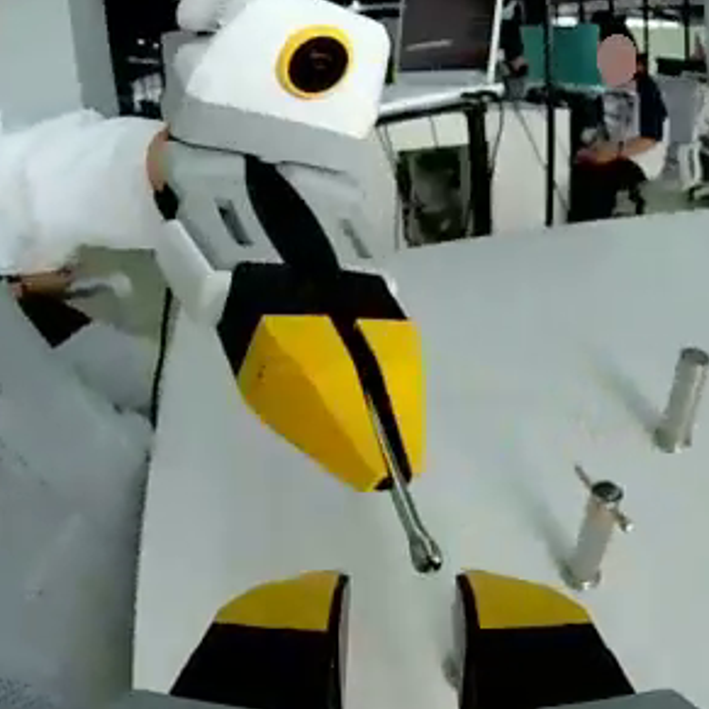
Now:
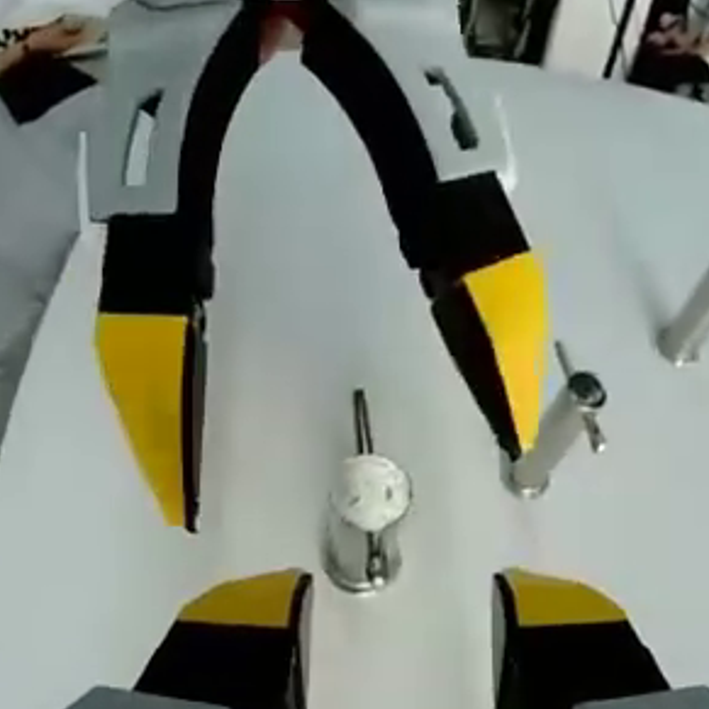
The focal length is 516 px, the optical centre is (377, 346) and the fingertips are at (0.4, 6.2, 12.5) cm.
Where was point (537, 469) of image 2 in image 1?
[587, 564]
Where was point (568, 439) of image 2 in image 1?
[605, 535]
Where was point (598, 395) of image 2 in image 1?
[616, 493]
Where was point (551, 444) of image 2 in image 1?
[593, 542]
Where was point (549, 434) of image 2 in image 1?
[588, 534]
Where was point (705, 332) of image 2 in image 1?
[690, 419]
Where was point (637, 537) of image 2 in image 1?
[682, 591]
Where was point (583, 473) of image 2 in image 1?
[625, 560]
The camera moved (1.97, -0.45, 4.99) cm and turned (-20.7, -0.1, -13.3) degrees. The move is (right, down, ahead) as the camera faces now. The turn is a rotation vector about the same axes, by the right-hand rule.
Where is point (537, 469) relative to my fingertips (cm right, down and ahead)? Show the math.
In image 1: (587, 564)
Lens distortion: too large to triangulate
Depth ≈ 17.2 cm
Right of the camera ≈ 5.6 cm
Down from the camera ≈ 4.3 cm
Offset = (right, down, depth) − fingertips = (5.6, 4.3, 17.2) − (0.4, 6.2, 12.5) = (5.2, -1.9, 4.7) cm
Would closing now pinch that exact spot? no
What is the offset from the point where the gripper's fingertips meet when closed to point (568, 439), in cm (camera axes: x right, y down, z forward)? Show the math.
In image 1: (605, 535)
Lens distortion: too large to triangulate
Depth ≈ 15.3 cm
Right of the camera ≈ 6.0 cm
Down from the camera ≈ 2.9 cm
Offset = (right, down, depth) − fingertips = (6.0, 2.9, 15.3) − (0.4, 6.2, 12.5) = (5.6, -3.3, 2.8) cm
Would closing now pinch that exact spot? no
